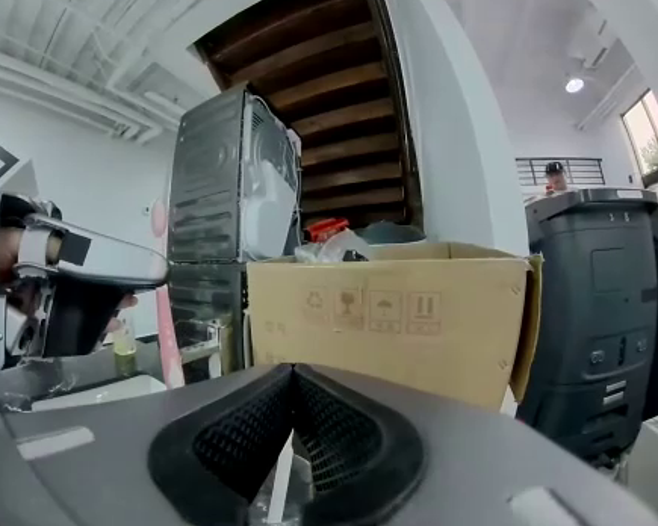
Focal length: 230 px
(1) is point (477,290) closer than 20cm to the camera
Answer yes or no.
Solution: No
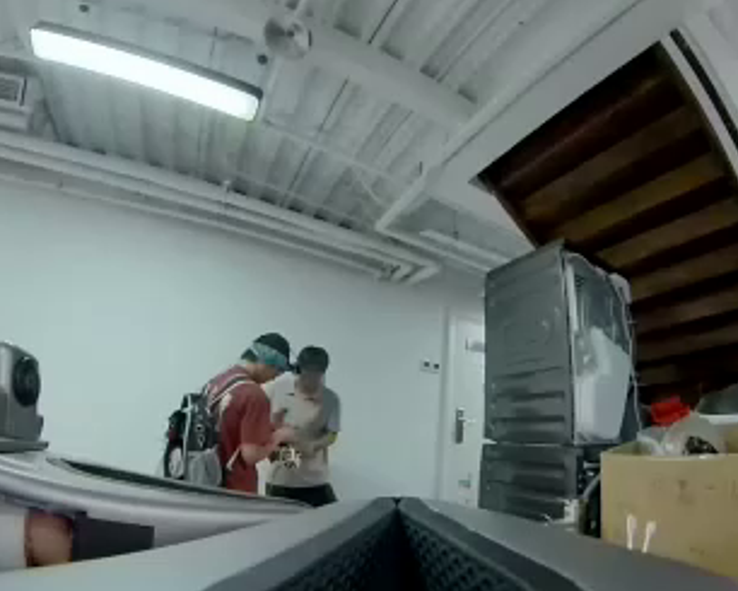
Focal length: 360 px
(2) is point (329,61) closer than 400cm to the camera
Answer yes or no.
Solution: Yes
